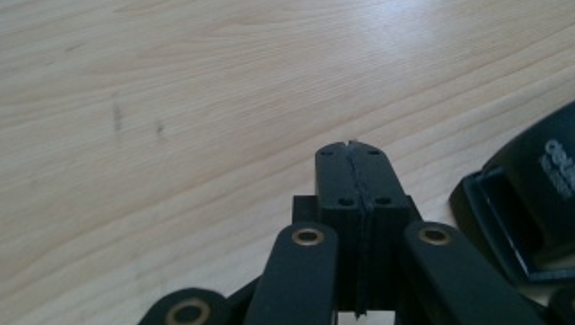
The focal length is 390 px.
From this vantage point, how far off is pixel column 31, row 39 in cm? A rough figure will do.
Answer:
26 centimeters.
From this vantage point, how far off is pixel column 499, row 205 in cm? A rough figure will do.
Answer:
14 centimeters.
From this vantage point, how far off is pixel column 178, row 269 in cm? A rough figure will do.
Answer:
16 centimeters.
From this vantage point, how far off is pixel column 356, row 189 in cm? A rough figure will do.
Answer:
9 centimeters.
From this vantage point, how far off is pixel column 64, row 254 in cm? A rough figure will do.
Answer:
17 centimeters.
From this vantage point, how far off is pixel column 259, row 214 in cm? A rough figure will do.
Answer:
17 centimeters.
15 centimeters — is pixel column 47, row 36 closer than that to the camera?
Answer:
No.
